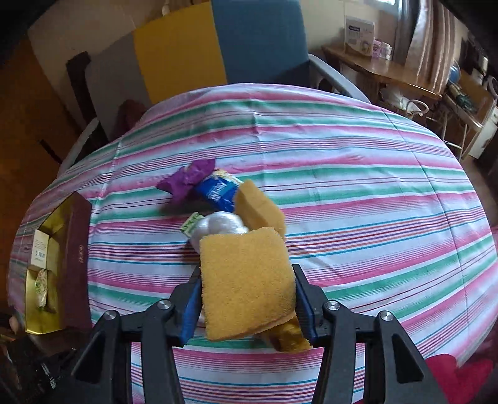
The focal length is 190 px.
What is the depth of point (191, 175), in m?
0.256
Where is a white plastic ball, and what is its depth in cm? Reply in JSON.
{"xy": [218, 225], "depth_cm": 17.4}
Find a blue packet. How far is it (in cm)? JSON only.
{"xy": [218, 192], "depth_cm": 24.7}
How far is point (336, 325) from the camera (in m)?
0.060
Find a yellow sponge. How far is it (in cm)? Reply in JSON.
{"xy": [246, 279], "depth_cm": 9.5}
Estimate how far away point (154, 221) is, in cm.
27.1
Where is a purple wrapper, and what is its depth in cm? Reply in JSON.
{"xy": [186, 180], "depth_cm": 25.6}
